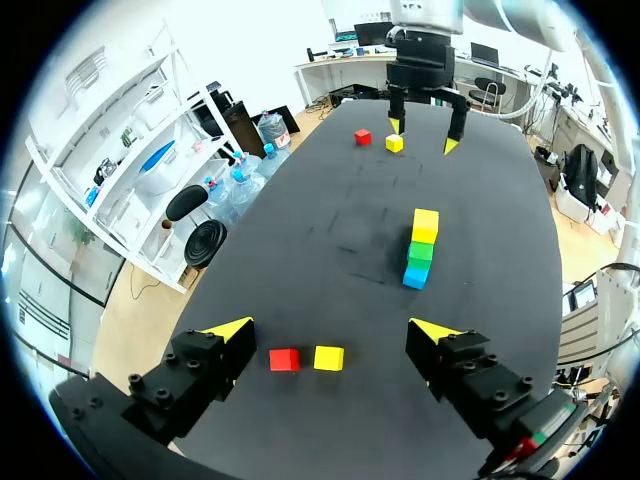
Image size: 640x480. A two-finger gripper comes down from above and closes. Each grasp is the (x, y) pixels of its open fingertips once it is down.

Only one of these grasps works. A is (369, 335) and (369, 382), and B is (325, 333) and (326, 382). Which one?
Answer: B

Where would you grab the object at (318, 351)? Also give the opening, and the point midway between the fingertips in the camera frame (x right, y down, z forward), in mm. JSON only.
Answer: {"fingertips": [[312, 357], [351, 359]], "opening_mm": 53, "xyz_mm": [2, 150, 249]}

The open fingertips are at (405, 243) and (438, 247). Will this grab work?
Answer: Yes

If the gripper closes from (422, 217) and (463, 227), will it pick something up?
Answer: No

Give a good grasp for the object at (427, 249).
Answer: [[402, 243], [440, 250]]

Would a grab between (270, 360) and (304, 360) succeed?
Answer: Yes

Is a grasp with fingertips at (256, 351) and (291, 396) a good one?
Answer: No

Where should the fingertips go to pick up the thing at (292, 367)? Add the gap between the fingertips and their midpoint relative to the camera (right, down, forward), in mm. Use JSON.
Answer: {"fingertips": [[263, 350], [313, 373]], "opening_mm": 85, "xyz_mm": [-60, 164, 258]}

